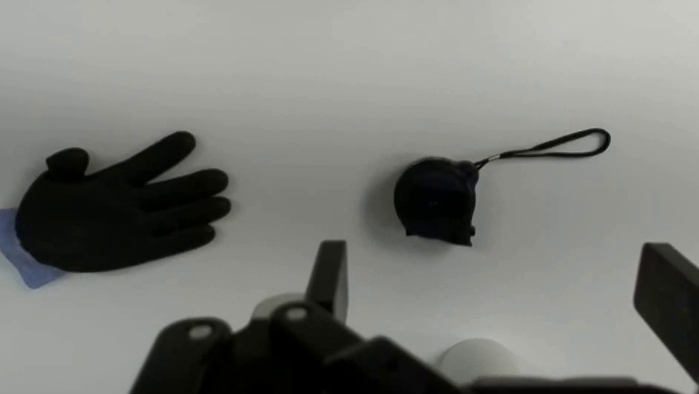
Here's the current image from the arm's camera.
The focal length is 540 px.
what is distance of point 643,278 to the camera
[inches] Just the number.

5.9

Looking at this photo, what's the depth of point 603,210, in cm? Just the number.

40.6

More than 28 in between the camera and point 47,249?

no

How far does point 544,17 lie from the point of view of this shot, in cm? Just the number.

37.7

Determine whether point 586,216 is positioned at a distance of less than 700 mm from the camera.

yes

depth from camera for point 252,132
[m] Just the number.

0.422

